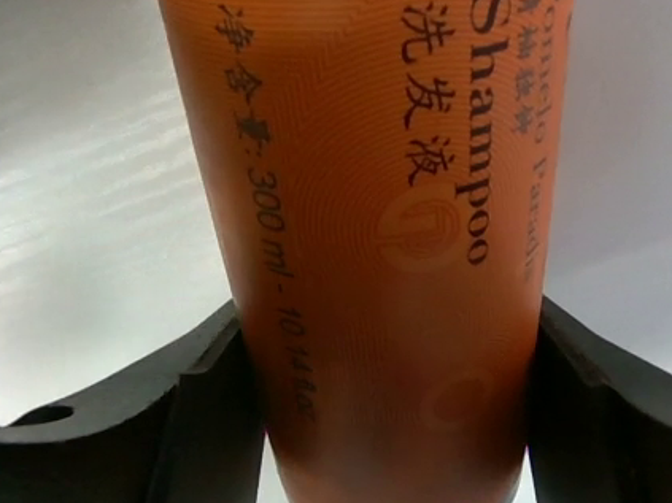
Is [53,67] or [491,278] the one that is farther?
[53,67]

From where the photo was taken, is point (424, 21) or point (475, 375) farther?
point (475, 375)

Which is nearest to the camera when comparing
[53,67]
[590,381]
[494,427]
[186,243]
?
[590,381]

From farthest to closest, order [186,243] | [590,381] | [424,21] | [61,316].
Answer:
[61,316], [186,243], [590,381], [424,21]

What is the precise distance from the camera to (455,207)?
0.08 meters

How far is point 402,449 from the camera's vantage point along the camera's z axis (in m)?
0.10

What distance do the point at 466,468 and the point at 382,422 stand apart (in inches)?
0.80

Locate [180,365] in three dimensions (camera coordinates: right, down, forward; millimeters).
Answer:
(-23, 17, 97)

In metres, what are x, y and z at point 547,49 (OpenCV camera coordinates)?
(0.026, -0.025, 0.073)

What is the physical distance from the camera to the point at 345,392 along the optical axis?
97 mm

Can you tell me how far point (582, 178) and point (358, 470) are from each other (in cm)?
7.6

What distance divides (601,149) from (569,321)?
40 millimetres

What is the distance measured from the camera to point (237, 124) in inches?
3.02

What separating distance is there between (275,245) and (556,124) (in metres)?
0.04

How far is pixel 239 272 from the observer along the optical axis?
0.317 ft

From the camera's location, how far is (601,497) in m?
0.08

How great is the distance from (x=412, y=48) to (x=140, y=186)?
96 millimetres

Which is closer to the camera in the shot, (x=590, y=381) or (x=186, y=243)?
(x=590, y=381)

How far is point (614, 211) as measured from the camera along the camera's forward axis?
13.5 cm

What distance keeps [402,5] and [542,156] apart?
1.22 inches

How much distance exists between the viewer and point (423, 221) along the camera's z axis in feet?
0.26

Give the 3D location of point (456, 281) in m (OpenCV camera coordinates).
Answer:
(0.017, 0.004, 0.084)

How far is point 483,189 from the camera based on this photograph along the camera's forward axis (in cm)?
7.8
